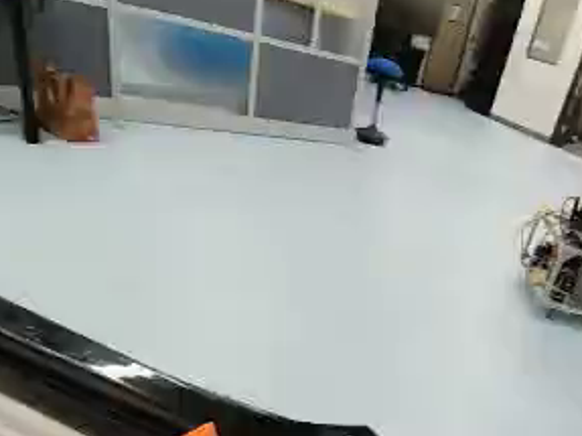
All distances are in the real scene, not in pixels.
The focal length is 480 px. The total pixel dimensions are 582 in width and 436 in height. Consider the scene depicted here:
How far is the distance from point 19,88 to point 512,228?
2894mm

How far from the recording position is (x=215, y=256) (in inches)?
84.18

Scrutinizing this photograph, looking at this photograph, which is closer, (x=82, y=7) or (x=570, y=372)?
(x=570, y=372)

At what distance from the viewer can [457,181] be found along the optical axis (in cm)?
398.8

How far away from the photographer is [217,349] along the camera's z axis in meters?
1.534

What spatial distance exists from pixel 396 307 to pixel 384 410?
2.124 ft

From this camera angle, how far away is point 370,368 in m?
1.510

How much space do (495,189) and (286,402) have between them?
3252 mm

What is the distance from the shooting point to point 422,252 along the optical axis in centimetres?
247.9

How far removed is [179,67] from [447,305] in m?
2.571

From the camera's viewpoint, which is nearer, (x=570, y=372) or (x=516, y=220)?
(x=570, y=372)

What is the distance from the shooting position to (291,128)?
4.197 meters

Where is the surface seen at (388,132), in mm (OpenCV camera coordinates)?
(1040, -888, 5348)

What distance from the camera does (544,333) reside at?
185.5 cm

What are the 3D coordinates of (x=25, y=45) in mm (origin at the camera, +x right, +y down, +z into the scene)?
(-1283, -819, 3109)

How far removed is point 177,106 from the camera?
150.94 inches

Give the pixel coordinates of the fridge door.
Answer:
(76,357)

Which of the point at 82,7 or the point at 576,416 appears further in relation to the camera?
the point at 82,7
